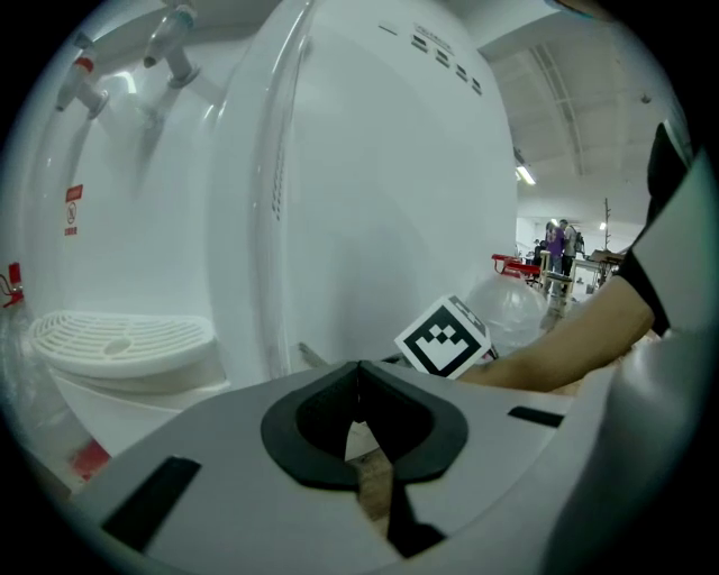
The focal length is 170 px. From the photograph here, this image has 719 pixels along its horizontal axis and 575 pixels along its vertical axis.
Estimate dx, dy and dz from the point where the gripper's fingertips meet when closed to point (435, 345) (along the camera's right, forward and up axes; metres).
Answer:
(0.061, 0.029, -0.001)

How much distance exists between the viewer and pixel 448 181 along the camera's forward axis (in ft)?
1.516

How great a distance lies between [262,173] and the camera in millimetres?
269

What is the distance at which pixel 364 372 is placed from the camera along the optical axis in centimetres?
9.5

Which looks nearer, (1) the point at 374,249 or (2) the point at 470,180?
(1) the point at 374,249

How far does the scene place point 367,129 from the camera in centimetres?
33.1

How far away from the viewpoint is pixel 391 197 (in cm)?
39.7

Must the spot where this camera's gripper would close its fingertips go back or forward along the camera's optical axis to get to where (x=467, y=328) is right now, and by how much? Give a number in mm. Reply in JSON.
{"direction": "forward", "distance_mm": 20}

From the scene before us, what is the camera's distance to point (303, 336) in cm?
38.7

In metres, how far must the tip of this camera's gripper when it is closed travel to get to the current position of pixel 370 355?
0.407

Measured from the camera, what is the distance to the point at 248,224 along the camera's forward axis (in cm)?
28.3

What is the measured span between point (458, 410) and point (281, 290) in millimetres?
356

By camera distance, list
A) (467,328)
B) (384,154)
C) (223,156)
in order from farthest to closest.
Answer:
(384,154), (223,156), (467,328)

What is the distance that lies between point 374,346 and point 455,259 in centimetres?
40.2

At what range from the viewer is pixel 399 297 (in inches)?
18.70

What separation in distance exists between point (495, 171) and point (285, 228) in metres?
0.926

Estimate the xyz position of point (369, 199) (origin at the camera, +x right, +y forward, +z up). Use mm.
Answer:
(25, 376, 202)

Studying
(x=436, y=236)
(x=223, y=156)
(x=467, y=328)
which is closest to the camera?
(x=467, y=328)

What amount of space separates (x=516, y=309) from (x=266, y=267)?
0.656 m

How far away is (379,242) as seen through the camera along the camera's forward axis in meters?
0.411

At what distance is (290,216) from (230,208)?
0.118 metres

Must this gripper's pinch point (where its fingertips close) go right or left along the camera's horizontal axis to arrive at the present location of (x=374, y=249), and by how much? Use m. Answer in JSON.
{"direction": "right", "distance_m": 0.032}

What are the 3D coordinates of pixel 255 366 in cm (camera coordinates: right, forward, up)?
(-24.7, 34.6, -19.8)

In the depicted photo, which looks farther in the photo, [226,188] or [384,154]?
[384,154]

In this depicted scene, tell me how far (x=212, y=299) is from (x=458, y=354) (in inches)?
16.34

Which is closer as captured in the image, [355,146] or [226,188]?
[226,188]

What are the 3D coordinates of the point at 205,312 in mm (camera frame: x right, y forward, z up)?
(-322, 281, -60)
